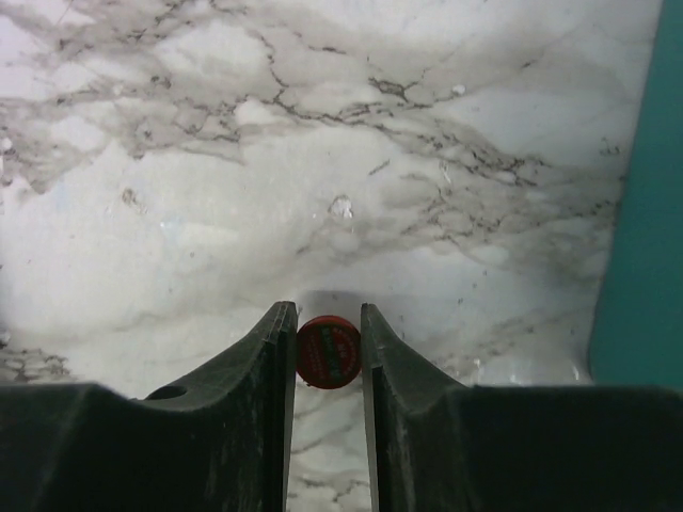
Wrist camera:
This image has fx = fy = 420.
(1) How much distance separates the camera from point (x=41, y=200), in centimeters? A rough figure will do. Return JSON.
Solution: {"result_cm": 17}
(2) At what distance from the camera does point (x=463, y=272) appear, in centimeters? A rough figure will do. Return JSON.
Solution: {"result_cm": 16}
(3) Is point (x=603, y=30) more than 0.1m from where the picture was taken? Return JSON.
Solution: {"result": true}
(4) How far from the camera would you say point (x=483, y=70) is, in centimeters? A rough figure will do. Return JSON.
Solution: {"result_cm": 15}
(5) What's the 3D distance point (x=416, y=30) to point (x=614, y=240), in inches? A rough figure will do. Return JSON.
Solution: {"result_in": 4}
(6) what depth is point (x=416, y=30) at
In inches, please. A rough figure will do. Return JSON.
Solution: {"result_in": 6}
